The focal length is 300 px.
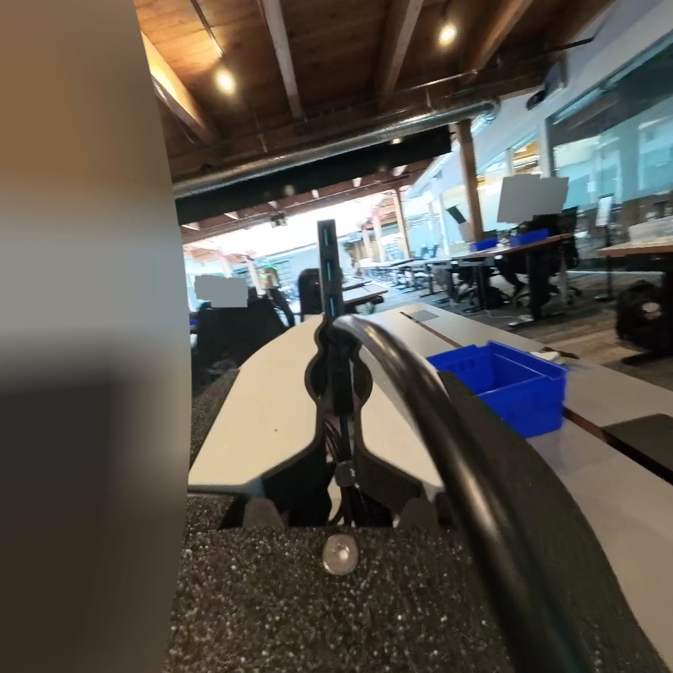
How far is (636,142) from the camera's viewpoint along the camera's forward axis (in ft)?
11.947

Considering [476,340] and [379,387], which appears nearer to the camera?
[379,387]

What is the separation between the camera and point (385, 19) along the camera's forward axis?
11.015 feet

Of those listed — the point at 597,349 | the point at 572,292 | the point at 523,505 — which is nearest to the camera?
the point at 523,505

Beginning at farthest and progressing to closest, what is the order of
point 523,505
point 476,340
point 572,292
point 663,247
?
point 572,292 > point 663,247 > point 476,340 > point 523,505

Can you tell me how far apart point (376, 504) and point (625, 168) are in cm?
559.5

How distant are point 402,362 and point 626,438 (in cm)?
54.4

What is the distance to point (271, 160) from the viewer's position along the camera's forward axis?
452.5cm

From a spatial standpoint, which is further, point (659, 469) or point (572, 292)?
point (572, 292)

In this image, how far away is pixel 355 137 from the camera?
4.450m

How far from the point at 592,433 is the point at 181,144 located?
535.1 cm

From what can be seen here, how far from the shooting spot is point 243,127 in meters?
4.532

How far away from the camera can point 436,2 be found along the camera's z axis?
330.4 centimetres

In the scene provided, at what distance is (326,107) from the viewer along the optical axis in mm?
4596

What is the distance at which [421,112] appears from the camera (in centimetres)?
446.9

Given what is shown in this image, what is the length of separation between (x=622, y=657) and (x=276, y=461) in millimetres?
60

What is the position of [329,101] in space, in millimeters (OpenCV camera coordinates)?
(-92, -3382, 4505)

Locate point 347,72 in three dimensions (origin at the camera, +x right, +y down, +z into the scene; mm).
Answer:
(152, -3385, 4029)

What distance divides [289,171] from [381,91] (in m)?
1.707

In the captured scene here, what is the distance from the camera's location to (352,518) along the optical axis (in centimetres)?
14.3

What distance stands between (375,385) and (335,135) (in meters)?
5.318

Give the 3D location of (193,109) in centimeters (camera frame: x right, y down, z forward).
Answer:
(-166.2, -263.8, 366.1)
